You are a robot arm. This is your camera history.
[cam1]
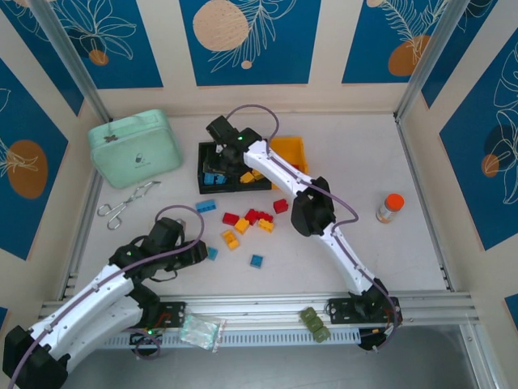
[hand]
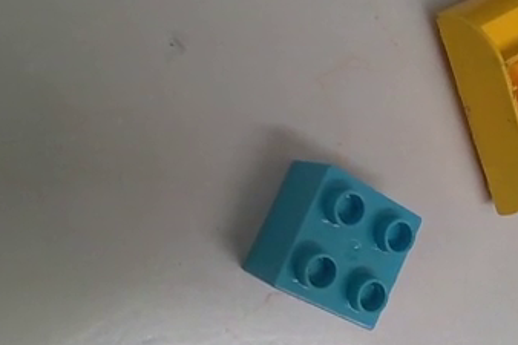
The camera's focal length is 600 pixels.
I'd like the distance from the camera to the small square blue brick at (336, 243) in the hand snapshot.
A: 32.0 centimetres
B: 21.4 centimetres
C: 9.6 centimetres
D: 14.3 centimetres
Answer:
D: 14.3 centimetres
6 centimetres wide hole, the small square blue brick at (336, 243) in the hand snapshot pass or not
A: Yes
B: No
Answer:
A: Yes
